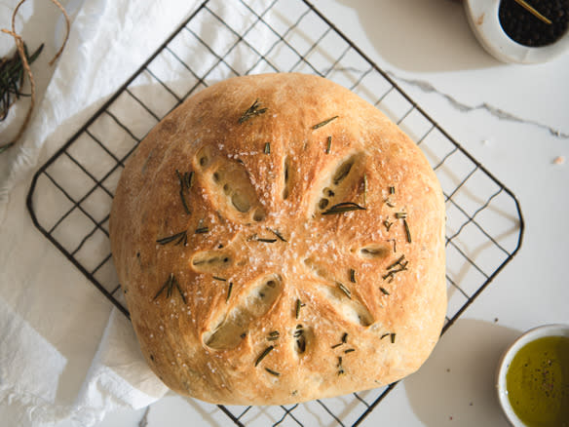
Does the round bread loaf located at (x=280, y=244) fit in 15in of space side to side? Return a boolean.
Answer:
true
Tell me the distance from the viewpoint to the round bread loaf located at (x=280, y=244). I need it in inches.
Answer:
12.3in
